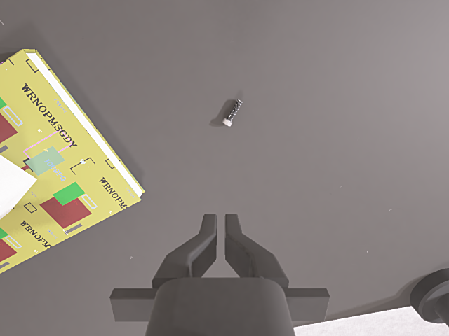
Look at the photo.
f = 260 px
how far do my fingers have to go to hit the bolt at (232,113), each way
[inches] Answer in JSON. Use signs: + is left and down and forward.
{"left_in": -0.4, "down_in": -2.3, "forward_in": 3.8}
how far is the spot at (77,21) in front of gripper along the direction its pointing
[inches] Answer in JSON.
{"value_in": 3.8}
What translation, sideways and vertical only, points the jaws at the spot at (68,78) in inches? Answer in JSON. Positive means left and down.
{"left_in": 5.3, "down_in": -3.5}
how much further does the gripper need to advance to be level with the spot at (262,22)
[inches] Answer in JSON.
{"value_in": 4.2}
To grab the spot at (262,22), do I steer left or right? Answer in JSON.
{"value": "right"}
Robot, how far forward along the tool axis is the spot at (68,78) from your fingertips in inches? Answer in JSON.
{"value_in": 3.8}
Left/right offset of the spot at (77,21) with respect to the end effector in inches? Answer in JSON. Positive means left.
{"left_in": 4.6}
